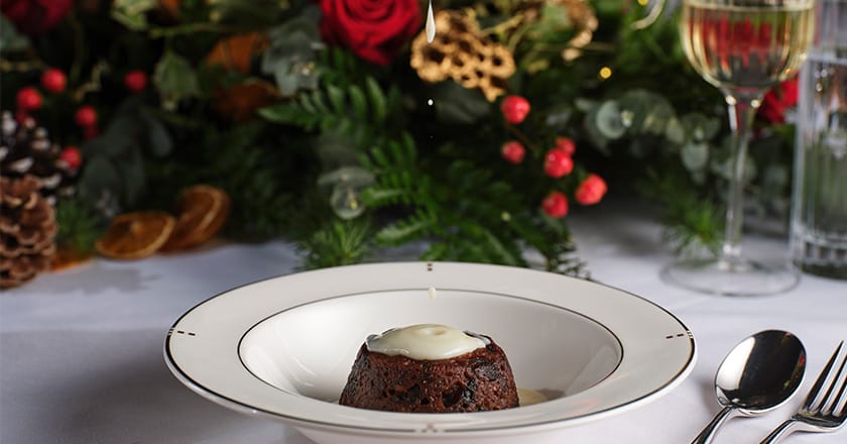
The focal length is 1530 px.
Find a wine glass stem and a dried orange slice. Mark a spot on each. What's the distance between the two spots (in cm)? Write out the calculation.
Wine glass stem: at (737, 163), depth: about 89.9 cm
Dried orange slice: at (135, 234), depth: about 94.5 cm
Difference in the image plane: about 36.5 cm
Depth difference = 94.5 - 89.9 = 4.6 cm
Straight-line distance = sqrt(difference in the image plane^2 + depth difference^2) = sqrt(36.5^2 + 4.6^2) = 36.8 cm
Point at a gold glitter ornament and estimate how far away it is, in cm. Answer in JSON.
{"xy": [463, 56], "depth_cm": 91.4}
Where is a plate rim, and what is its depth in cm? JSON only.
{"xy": [416, 431], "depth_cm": 59.6}
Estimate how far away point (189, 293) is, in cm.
87.5
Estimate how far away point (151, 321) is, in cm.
82.8
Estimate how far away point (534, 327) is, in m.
0.72
